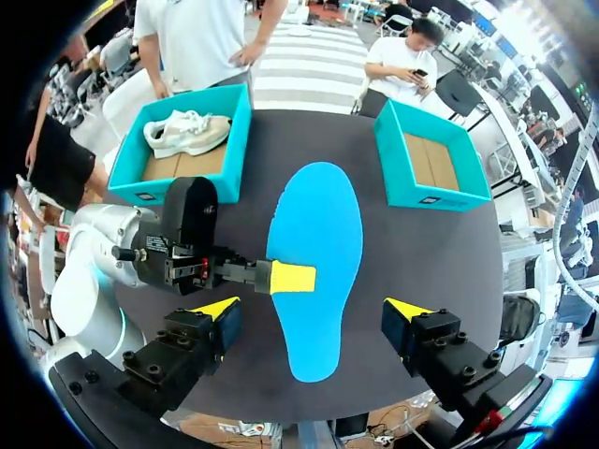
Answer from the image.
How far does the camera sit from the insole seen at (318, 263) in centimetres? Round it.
17 cm
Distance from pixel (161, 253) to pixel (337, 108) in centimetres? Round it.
187 cm
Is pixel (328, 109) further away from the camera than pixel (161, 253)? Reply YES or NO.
YES
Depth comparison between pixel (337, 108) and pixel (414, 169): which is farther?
Pixel (337, 108)
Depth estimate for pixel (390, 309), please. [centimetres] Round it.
10 cm
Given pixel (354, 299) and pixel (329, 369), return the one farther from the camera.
Pixel (354, 299)
